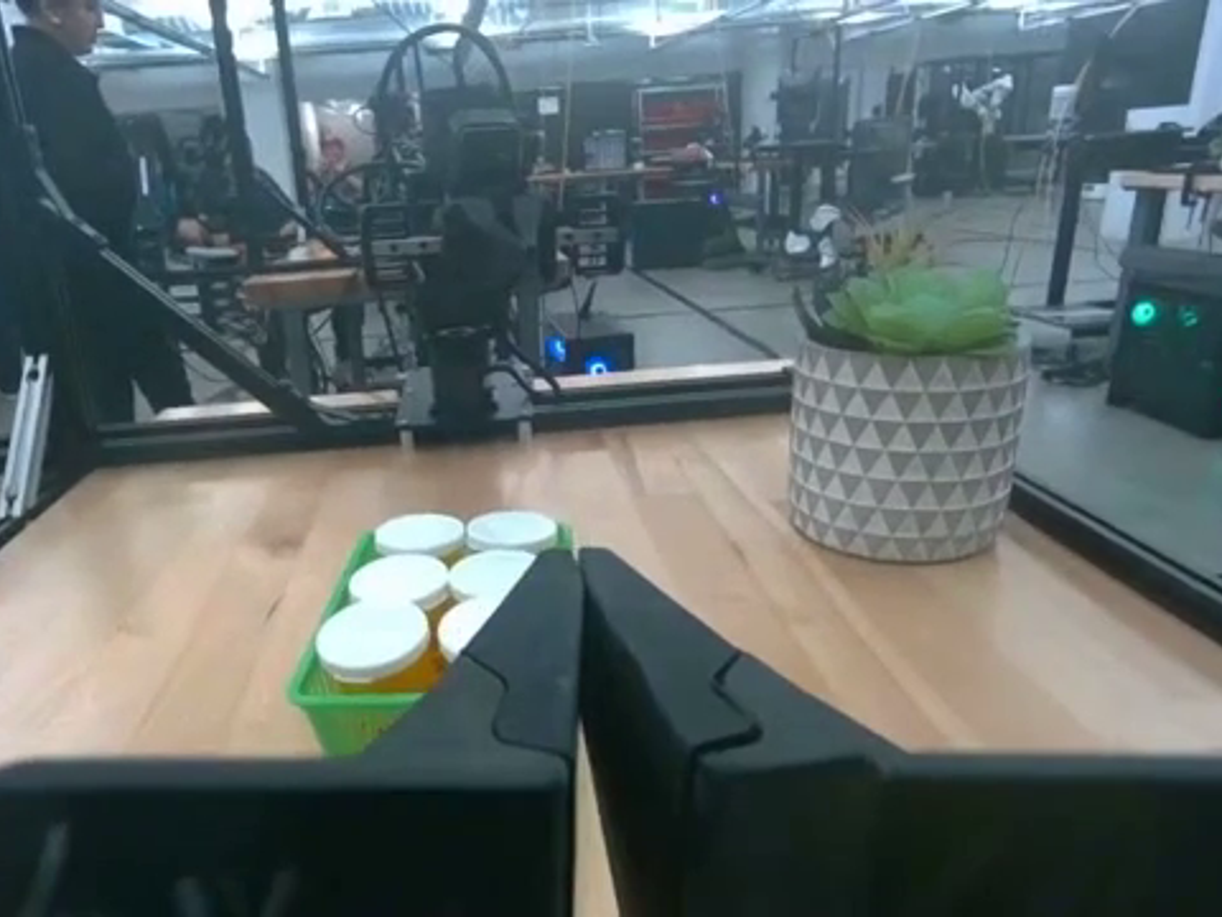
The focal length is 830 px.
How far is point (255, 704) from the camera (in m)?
0.407
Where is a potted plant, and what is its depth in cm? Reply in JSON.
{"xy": [915, 360], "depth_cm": 45.3}
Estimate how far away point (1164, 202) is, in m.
3.244
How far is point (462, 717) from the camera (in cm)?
6.3
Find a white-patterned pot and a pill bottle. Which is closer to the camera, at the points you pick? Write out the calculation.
White-patterned pot: pixel (902, 419), depth ≈ 46.3 cm
Pill bottle: pixel (512, 531), depth ≈ 41.3 cm
Compare the depths: 41.3 < 46.3
Closer to the camera: pill bottle
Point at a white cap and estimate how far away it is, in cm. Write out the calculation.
Location: (378, 632)
Edge pixels: (316, 652), (429, 629)
Apparent size = √((429 − 316)² + (652 − 629)²) = 115 px
Physical size ≈ 4.5 cm
Distance = focal length × physical size ÷ apparent size = 830 × 4.5 ÷ 115 = 32.5 cm
